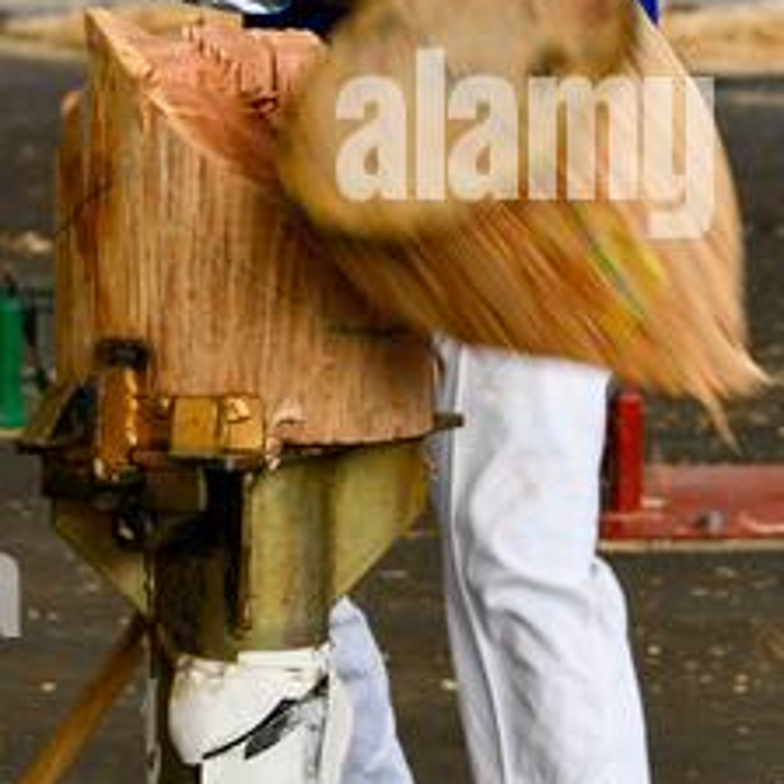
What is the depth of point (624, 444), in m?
9.28
